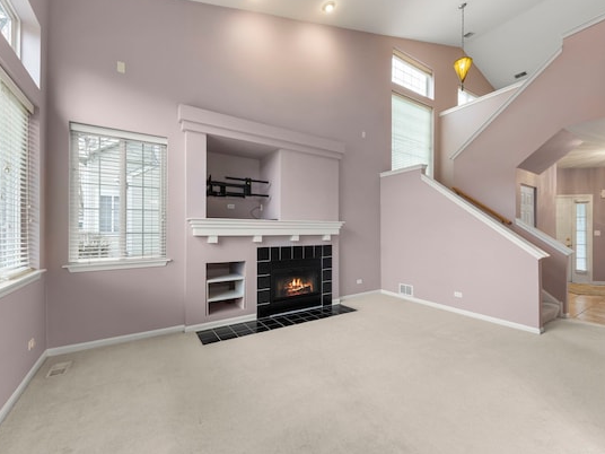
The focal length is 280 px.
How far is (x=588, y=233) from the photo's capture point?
711cm

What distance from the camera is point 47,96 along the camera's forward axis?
2983mm

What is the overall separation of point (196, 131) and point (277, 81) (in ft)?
5.65

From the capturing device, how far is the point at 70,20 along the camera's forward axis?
10.2 ft

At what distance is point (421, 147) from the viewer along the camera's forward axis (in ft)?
22.1

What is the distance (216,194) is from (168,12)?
7.76ft

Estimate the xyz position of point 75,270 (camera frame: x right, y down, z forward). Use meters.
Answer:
(-2.42, 0.47, 3.05)

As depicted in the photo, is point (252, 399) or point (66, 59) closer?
point (252, 399)

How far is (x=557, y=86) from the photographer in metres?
4.22

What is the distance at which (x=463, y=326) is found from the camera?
369 cm

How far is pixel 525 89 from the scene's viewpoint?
4.62m

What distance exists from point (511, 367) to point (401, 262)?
270 cm

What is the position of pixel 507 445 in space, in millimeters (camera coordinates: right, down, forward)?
(1250, 1329, 1649)

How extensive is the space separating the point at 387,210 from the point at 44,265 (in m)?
5.08

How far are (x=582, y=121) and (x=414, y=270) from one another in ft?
10.7

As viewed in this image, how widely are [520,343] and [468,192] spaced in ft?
10.8

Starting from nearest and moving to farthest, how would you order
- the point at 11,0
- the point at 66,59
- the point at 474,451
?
the point at 474,451 < the point at 11,0 < the point at 66,59

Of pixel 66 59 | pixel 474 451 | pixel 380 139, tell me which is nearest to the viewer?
pixel 474 451

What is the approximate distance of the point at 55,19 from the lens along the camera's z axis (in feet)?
9.99

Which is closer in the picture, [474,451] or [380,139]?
[474,451]

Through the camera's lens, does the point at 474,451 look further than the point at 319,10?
No

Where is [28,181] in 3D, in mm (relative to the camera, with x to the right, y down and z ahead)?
(-2543, -424, 2685)

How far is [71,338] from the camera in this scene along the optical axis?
9.97 ft
